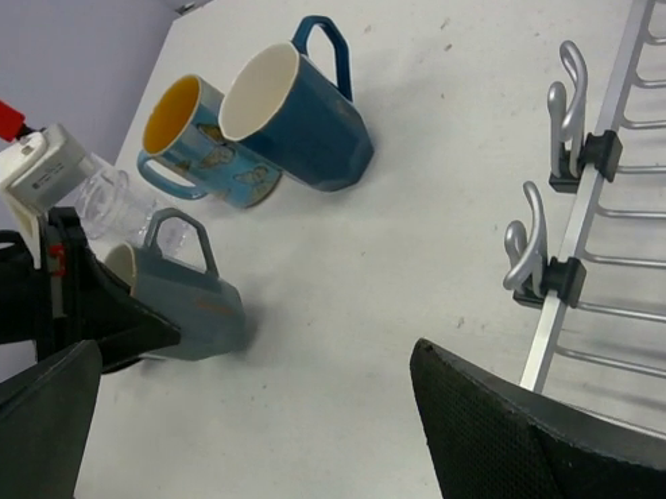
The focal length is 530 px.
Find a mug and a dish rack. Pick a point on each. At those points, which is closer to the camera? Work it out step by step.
Mug: pixel (283, 109), depth ≈ 36.2 cm
Dish rack: pixel (587, 163), depth ≈ 24.0 cm
Depths: 24.0 < 36.2
Closer: dish rack
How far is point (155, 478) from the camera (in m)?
0.492
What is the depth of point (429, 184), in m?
0.389
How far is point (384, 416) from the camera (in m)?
0.348
